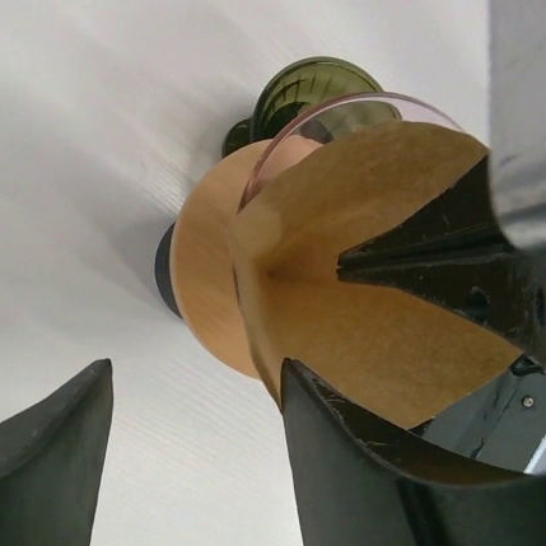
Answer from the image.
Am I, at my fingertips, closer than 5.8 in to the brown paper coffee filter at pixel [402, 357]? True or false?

true

